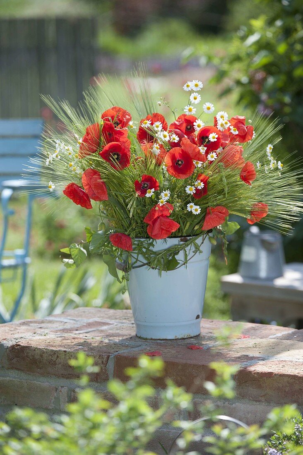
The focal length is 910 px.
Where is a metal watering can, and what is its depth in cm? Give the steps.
Pixel: (261, 255)
Edges: (261, 279), (262, 231)
Size in pixels = √((262 - 261)² + (279 - 231)²) = 48 px
Actual size ≈ 17.9 cm
Depth = focal length · actual size / size in pixels = 910 · 17.9 / 48 = 339.4 cm
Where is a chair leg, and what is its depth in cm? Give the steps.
Pixel: (20, 294)
Edges: (10, 322), (27, 264)
Size in pixels = √((27 - 10)² + (322 - 264)²) = 60 px
Actual size ≈ 21.0 cm
Depth = focal length · actual size / size in pixels = 910 · 21.0 / 60 = 318.5 cm
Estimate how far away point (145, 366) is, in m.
1.597
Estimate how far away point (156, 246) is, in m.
2.163
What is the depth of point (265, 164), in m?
2.169
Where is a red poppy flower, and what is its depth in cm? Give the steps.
Pixel: (182, 159)
Edges: (172, 175), (193, 144)
Size in pixels = √((193 - 172)² + (175 - 144)²) = 37 px
Actual size ≈ 8.5 cm
Depth = focal length · actual size / size in pixels = 910 · 8.5 / 37 = 209.1 cm
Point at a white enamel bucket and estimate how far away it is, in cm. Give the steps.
Pixel: (170, 295)
Edges: (146, 338), (201, 238)
Size in pixels = √((201 - 146)² + (338 - 238)²) = 114 px
Actual size ≈ 27.7 cm
Depth = focal length · actual size / size in pixels = 910 · 27.7 / 114 = 221.1 cm
